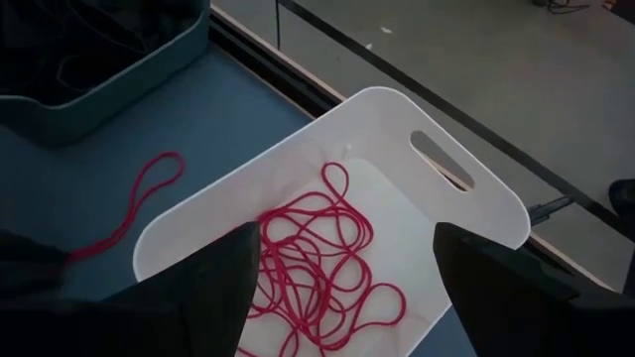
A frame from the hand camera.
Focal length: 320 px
How far is the white basket at pixel [402, 193] beyond where the jaws currently end, along the gripper axis? Give it in metres. Answer in JSON.

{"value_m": 0.158}

sideways move needed to align with the white basket at pixel [402, 193]? Give it in metres. Answer in JSON. Positive means right.

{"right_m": 0.058}

State the up/down offset of the dark grey basket at pixel [52, 125] from the gripper's pointing line in the end effector's frame. Give it in metres. Answer in JSON. Use signs: + is down.

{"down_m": -0.011}

How far left or right of the fingertips is the dark grey basket at pixel [52, 125]? Give it in metres. Answer in JSON. Positive means right.

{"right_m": -0.208}

Along the line the hand is pointing, how far ahead of the fingertips does the dark grey basket at pixel [52, 125] lie? Give it in metres. Answer in JSON.

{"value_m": 0.138}

